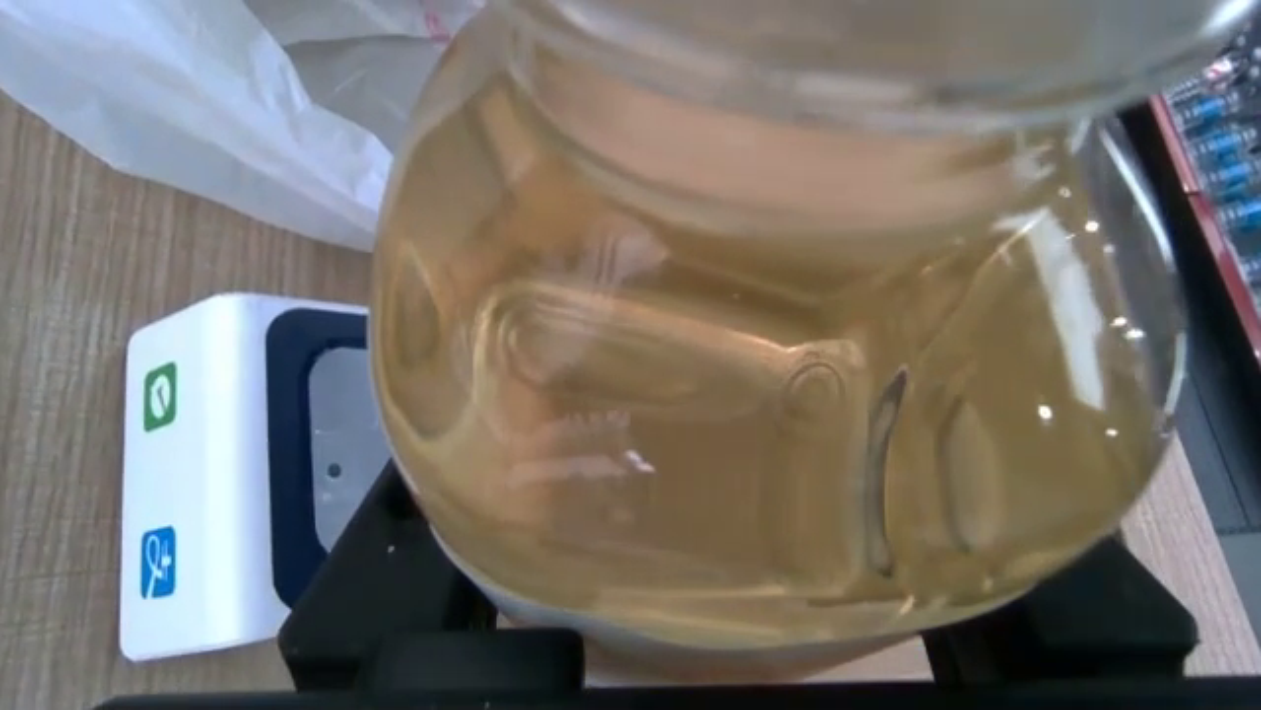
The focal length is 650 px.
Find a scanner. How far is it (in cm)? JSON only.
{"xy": [227, 474], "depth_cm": 16.3}
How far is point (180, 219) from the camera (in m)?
0.22
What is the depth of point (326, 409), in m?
0.18
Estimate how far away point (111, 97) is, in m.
0.17
